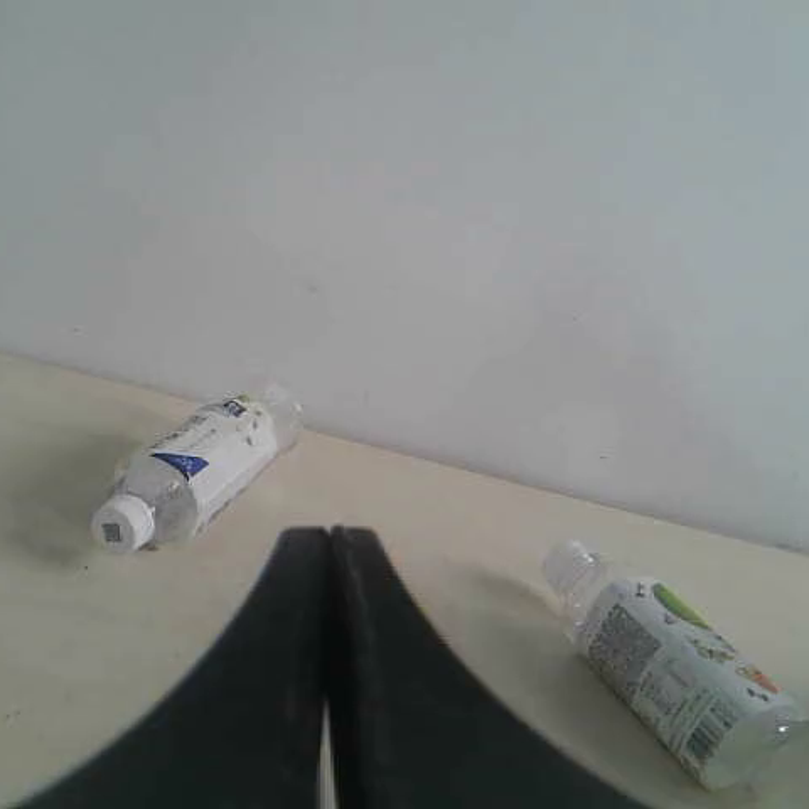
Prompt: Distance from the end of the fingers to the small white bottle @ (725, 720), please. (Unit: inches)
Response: about 17.0 inches

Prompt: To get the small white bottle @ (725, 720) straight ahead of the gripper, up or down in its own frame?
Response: down

